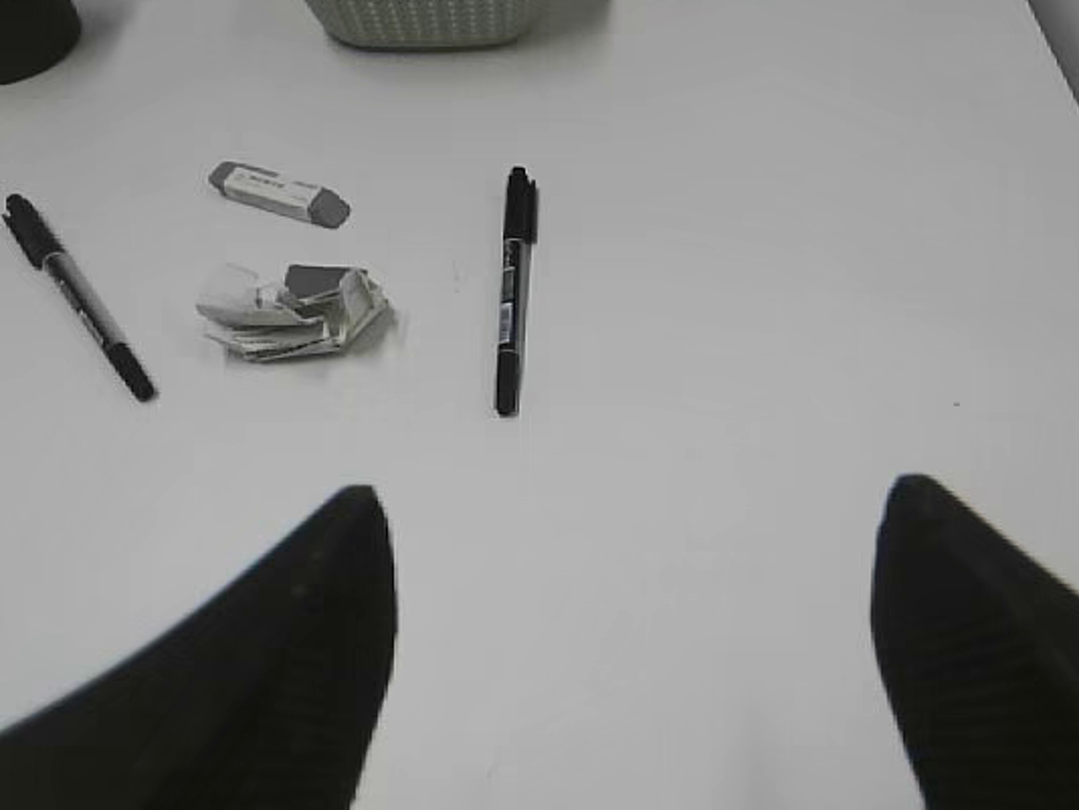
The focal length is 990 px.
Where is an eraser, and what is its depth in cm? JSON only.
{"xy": [253, 186], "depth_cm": 45.7}
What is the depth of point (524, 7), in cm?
52.5
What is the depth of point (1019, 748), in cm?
8.3
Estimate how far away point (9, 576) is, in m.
0.35
